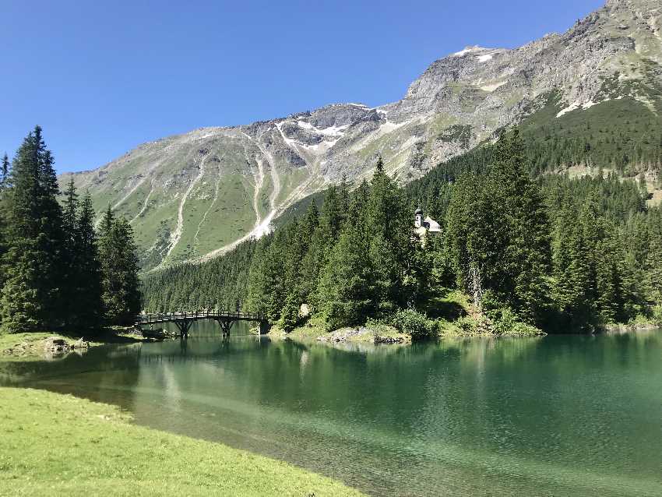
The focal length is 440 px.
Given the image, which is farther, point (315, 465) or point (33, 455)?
point (315, 465)

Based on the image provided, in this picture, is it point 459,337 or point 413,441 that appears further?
point 459,337

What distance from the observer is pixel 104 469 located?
16344 mm

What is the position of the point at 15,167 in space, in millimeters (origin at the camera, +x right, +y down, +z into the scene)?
(-47960, -12390, 67188)

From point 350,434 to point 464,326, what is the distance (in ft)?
179

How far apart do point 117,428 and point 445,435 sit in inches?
727

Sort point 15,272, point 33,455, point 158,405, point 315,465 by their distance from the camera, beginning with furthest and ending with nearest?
point 15,272, point 158,405, point 315,465, point 33,455

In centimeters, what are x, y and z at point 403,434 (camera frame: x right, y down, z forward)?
(432, 1114, 2647)

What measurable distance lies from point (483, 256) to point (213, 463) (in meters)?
68.3

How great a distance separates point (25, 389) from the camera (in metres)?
34.0

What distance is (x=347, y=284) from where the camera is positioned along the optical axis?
7500cm

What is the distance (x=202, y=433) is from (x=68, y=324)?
56.1 m

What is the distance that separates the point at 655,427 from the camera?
2678cm

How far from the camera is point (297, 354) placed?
62500 mm

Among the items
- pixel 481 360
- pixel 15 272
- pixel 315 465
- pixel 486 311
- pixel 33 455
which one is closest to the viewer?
pixel 33 455

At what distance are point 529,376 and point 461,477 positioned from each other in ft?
81.9

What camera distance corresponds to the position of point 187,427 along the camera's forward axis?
2781 cm

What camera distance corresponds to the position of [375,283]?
249 ft

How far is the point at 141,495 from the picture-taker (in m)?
13.6

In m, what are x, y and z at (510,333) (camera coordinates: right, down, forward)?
(30.30, 14.26, 74.50)

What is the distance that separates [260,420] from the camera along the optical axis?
98.1 ft

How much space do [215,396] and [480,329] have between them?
52.5 meters

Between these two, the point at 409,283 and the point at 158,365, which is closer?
the point at 158,365
